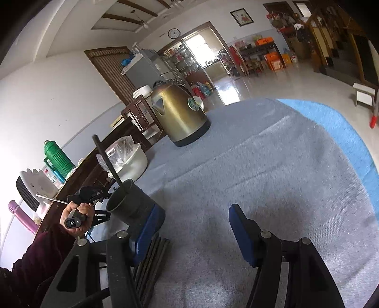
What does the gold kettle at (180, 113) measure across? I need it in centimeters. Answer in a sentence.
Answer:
It's about 13.7 centimeters across.
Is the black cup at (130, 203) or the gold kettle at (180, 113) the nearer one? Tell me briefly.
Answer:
Looks like the black cup.
